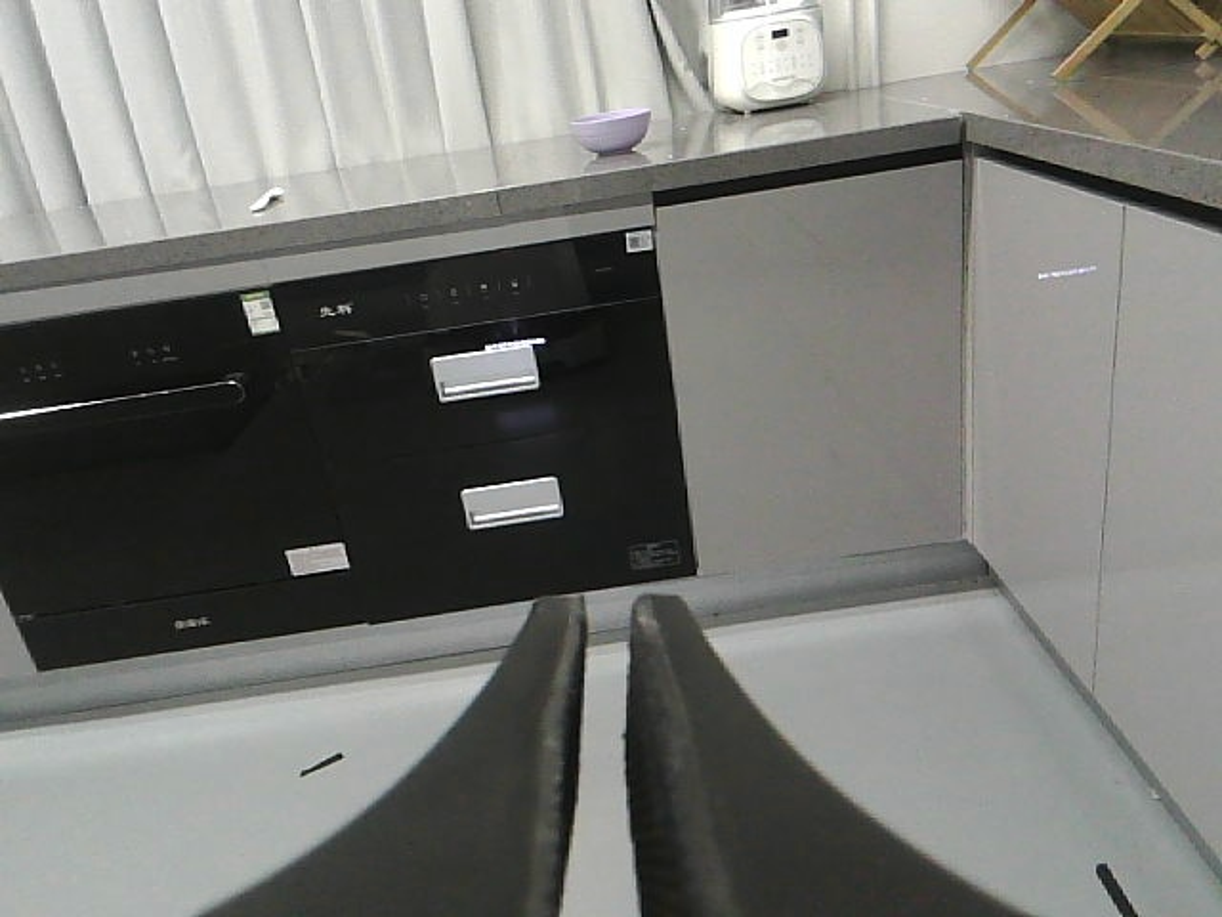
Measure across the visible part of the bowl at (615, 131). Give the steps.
Real span ≈ 11.5 cm
Edge pixels: (576, 137), (648, 127)
Span in pixels = sqrt((648 - 576)^2 + (137 - 127)^2) = 73 px
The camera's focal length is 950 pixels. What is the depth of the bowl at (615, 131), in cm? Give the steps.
Depth = focal length * real span / span in pixels = 950 * 11.5 / 73 = 149.7 cm
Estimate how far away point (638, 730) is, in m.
0.101
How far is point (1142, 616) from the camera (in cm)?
108.6
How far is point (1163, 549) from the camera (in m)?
1.030
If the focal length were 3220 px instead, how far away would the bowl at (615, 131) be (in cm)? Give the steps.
Depth = focal length * real span / span in pixels = 3220 * 11.5 / 73 = 507.3 cm
